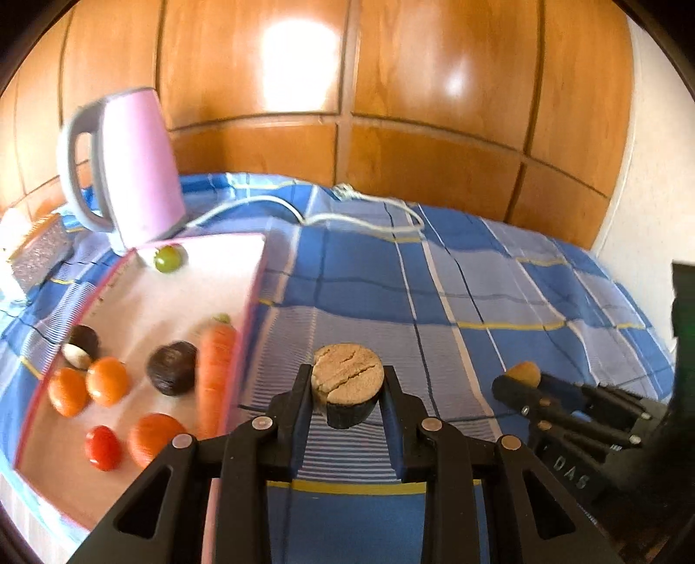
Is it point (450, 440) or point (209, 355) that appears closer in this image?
point (450, 440)

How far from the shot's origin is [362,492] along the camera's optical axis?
0.124m

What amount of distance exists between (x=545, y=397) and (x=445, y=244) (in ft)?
0.951

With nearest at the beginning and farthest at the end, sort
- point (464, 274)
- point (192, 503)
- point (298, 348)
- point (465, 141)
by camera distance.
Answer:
1. point (192, 503)
2. point (298, 348)
3. point (464, 274)
4. point (465, 141)

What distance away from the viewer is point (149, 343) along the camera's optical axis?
18.4cm

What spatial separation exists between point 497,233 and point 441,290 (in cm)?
25.2

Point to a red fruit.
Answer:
[102, 447]

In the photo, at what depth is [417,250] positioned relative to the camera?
34.0 cm

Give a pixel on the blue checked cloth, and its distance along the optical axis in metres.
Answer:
[500, 282], 0.308 metres

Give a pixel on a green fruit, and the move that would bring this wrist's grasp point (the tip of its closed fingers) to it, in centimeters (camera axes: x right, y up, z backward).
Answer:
(167, 259), offset (-19.8, 8.2, -11.8)

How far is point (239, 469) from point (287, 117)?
505 mm

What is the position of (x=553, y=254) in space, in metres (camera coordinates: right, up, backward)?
(0.417, 0.094, -0.408)

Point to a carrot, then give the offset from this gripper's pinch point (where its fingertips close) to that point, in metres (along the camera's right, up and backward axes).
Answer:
(215, 373), offset (-0.078, -0.009, -0.013)

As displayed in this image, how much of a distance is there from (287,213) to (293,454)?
0.394 m

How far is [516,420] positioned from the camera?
161mm

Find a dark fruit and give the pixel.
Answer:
(172, 368)

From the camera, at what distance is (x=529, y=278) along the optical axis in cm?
32.8

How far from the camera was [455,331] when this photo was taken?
0.238m

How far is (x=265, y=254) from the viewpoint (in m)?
0.273

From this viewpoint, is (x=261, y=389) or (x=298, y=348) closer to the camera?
(x=261, y=389)

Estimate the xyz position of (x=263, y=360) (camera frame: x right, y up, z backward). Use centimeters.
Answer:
(-6.1, -4.4, -19.1)

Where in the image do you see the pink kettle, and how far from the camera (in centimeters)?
(135, 165), 23.0 centimeters

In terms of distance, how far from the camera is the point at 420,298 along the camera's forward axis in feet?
0.899
